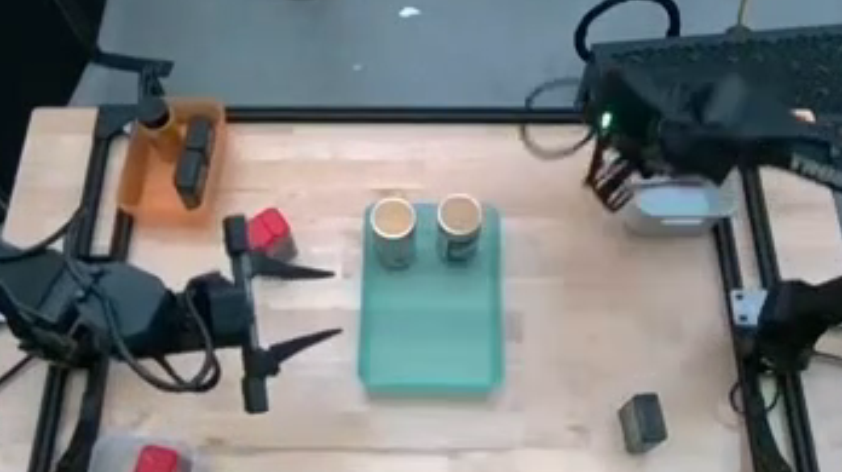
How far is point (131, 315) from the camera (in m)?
0.61
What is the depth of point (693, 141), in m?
0.70
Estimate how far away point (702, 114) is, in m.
0.70
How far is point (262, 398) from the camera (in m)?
0.69
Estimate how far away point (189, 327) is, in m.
0.69
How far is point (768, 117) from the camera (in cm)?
68.6
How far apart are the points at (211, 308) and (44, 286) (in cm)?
16.4
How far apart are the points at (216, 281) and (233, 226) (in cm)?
7.3
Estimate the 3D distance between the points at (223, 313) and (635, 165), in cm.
49.1
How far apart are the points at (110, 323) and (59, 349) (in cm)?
35.7
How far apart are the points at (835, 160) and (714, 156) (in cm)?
9.8
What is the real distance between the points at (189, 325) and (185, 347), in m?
0.02
